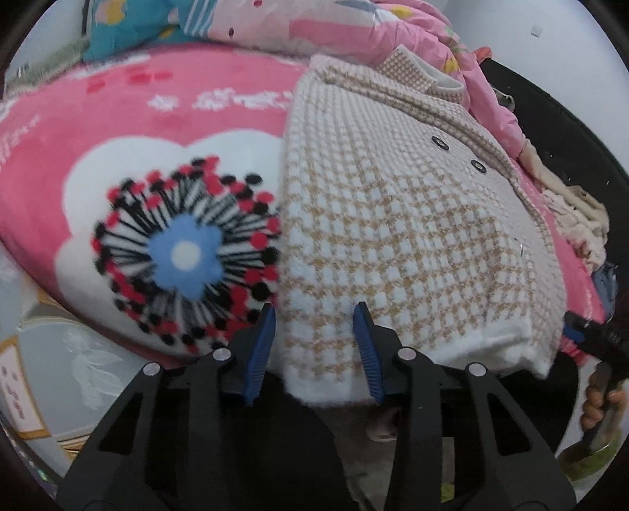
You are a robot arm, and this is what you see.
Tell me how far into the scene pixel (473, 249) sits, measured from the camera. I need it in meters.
About 0.147 meters.
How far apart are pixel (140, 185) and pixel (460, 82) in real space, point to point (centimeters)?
About 68.9 centimeters.
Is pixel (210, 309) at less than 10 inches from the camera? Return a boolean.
True
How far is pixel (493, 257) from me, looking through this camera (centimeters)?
About 14.1 centimeters.
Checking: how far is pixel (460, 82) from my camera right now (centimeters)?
About 42.2 centimeters.
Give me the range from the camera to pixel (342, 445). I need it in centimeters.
About 47.2 centimeters.
